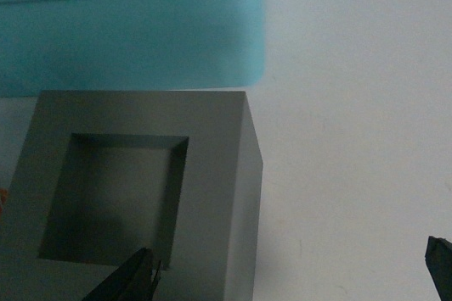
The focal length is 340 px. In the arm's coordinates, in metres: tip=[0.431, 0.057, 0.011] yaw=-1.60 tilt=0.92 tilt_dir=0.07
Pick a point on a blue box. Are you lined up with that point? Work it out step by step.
Blue box: pixel (75, 44)
Going straight down, the gripper lands at: (283, 281)
Error right in the picture ≈ -0.108 m
Error up in the picture ≈ 0.117 m
Picture right, in the arm's axes = (cos(yaw), sin(yaw)) = (cos(-1.60), sin(-1.60)) = (-0.029, -1.000)
Picture up, in the arm's axes = (-sin(yaw), cos(yaw)) = (1.000, -0.029)
Move = error right × picture right + error up × picture up = -0.108 × (-0.029, -1.000) + 0.117 × (1.000, -0.029) = (0.120, 0.105) m
New position = tip + move = (0.431, 0.057) + (0.120, 0.105) = (0.551, 0.162) m
Length of the move = √(0.120² + 0.105²) = 0.159 m
Lined up (within 0.02 m)? 0.159 ≥ 0.02, so no
